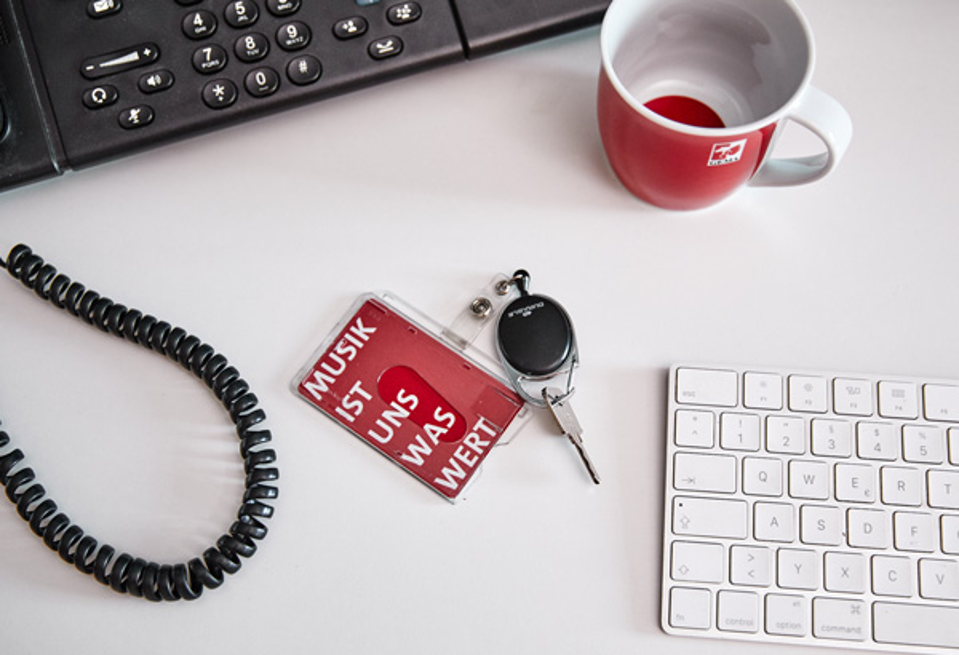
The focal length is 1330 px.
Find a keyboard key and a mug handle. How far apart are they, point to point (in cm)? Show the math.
Keyboard key: pixel (710, 518), depth ≈ 54.0 cm
Mug handle: pixel (820, 127), depth ≈ 52.7 cm
Difference across the image ≈ 16.2 cm
Depth difference = 54.0 - 52.7 = 1.3 cm
Straight-line distance = √(difference across the image² + depth difference²) = √(16.2² + 1.3²) = 16.3 cm
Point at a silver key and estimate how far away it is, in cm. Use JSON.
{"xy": [568, 424], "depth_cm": 55.3}
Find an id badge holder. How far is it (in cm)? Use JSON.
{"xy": [414, 390], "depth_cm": 56.7}
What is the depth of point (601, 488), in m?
0.55
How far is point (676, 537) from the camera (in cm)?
54.0
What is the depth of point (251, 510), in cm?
54.3
